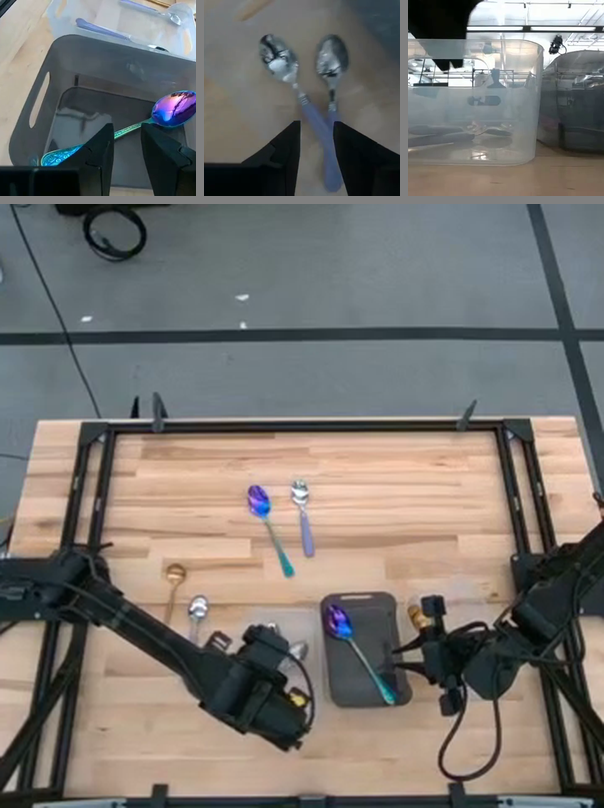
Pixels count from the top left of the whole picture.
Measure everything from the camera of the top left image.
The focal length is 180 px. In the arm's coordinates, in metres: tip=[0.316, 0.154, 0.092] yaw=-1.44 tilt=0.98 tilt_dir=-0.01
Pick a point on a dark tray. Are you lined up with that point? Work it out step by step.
Dark tray: pixel (49, 93)
Going straight down, the gripper lands at: (102, 170)
Gap right in the picture ≈ -0.066 m
Gap up in the picture ≈ 0.063 m
Picture right, in the arm's axes = (cos(yaw), sin(yaw)) = (cos(-1.44), sin(-1.44)) = (0.130, -0.991)
Picture up, in the arm's axes = (-sin(yaw), cos(yaw)) = (0.991, 0.130)
Move = gap right × picture right + gap up × picture up = -0.066 × (0.130, -0.991) + 0.063 × (0.991, 0.130) = (0.054, 0.074) m
Goal = tip + move = (0.316, 0.154) + (0.054, 0.074) = (0.370, 0.228) m
Distance to move = √(0.054² + 0.074²) = 0.092 m
Lined up (within 0.02 m)? 0.092 ≥ 0.02, so no
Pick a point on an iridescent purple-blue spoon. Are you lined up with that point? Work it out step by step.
Iridescent purple-blue spoon: pixel (174, 107)
Going straight down, the gripper lands at: (102, 170)
Gap right in the picture ≈ 0.080 m
Gap up in the picture ≈ 0.067 m
Picture right, in the arm's axes = (cos(yaw), sin(yaw)) = (cos(-1.44), sin(-1.44)) = (0.130, -0.991)
Picture up, in the arm's axes = (-sin(yaw), cos(yaw)) = (0.991, 0.130)
Move = gap right × picture right + gap up × picture up = 0.080 × (0.130, -0.991) + 0.067 × (0.991, 0.130) = (0.077, -0.071) m
Goal = tip + move = (0.316, 0.154) + (0.077, -0.071) = (0.393, 0.083) m
Distance to move = √(0.077² + (-0.071)²) = 0.105 m
Lined up (within 0.02 m)? 0.105 ≥ 0.02, so no
